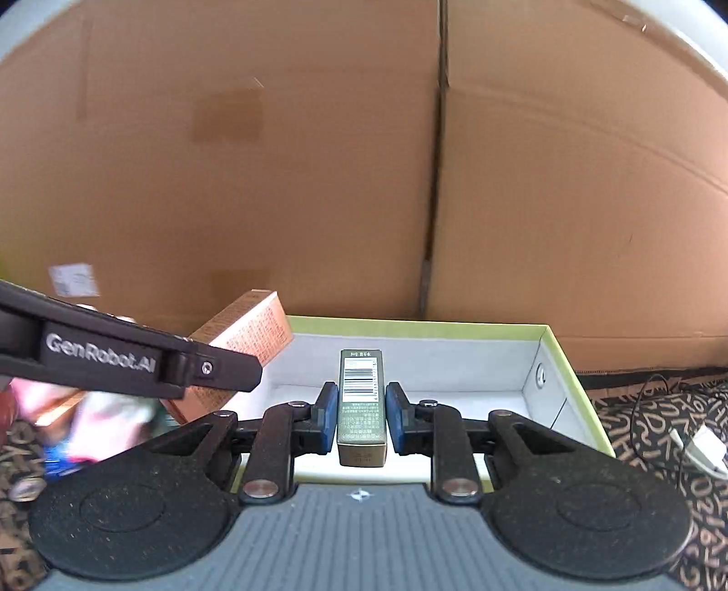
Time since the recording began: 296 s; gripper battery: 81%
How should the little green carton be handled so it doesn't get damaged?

Grip it gently by its two opposite sides, using just enough force to hold it without crushing the carton.

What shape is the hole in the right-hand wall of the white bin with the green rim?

Oval

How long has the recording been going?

The recording has been going for 296 seconds.

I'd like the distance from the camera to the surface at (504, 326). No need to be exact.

294 mm

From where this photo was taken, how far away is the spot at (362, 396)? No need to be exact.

122 mm

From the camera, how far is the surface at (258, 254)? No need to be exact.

291 mm

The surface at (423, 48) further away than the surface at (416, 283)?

nope

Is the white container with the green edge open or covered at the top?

It is open at the top.

